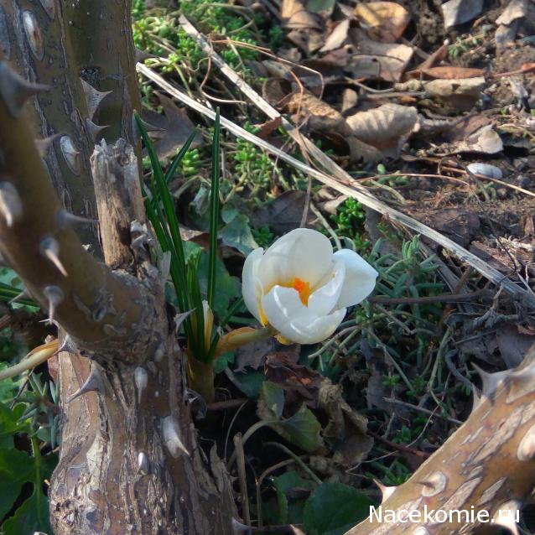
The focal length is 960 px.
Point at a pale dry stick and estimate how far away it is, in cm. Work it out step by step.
Position in the image: (242, 477)
Edges: (237, 433), (247, 525)
Apparent size = √((247 - 237)² + (525 - 433)²) = 93 px
Real size ≈ 3.5 cm
Distance = focal length · real size / apparent size = 960 · 3.5 / 93 = 36.1 cm
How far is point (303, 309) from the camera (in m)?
0.33
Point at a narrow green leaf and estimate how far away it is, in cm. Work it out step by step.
Position in the image: (213, 215)
Edges: (211, 307), (218, 107)
Apparent size = √((218 - 211)² + (307 - 107)²) = 200 px
Real size ≈ 7.3 cm
Distance = focal length · real size / apparent size = 960 · 7.3 / 200 = 35.0 cm
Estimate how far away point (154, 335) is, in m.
0.29
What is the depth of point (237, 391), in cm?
40.4
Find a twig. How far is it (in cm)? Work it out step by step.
Position in the image: (429, 298)
Edges: (369, 301), (489, 293)
Apparent size = √((489 - 369)² + (301 - 293)²) = 120 px
Real size ≈ 5.3 cm
Distance = focal length · real size / apparent size = 960 · 5.3 / 120 = 42.4 cm
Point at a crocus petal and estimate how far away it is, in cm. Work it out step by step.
Position in the image: (298, 317)
Edges: (262, 300), (332, 333)
Apparent size = √((332 - 262)² + (333 - 300)²) = 77 px
Real size ≈ 2.7 cm
Distance = focal length · real size / apparent size = 960 · 2.7 / 77 = 33.7 cm
